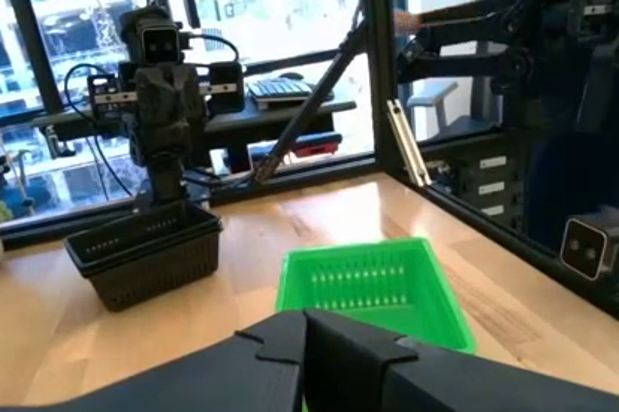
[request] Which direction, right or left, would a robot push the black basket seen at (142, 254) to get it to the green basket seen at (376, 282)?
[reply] right
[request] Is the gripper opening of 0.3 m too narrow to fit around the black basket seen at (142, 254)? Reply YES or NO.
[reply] NO
